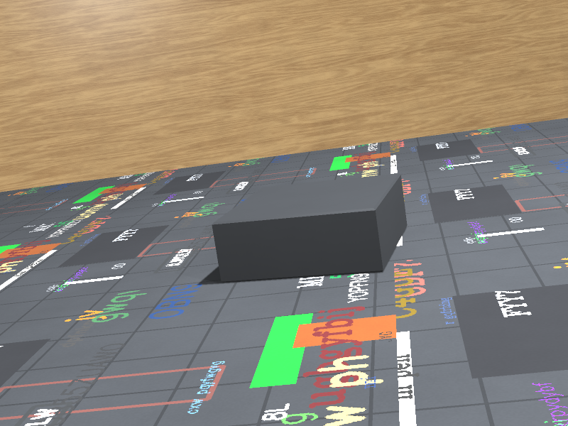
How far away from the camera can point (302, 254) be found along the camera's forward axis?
35.3 centimetres

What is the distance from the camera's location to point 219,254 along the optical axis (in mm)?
362

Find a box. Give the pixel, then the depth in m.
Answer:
[312,229], 0.349 m

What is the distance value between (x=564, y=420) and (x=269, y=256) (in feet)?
0.557

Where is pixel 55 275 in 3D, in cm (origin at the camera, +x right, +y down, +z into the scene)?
(-10.8, 3.0, 42.2)

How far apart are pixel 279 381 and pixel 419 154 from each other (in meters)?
0.391

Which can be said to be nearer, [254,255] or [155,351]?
[155,351]

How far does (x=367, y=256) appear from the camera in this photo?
34.6cm

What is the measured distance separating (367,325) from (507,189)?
0.660 ft

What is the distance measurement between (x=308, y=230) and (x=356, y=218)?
20 mm

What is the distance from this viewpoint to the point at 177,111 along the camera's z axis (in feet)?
8.456

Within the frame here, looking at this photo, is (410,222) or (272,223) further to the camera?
(410,222)

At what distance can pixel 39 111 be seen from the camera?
248.7cm

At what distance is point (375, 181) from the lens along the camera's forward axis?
1.303ft

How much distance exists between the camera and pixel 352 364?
25.7 cm

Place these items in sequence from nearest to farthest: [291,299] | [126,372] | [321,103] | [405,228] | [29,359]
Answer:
[126,372]
[29,359]
[291,299]
[405,228]
[321,103]

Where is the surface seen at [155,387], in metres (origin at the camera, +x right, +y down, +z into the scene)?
(-0.038, 0.051, 0.263)

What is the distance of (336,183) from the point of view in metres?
0.406
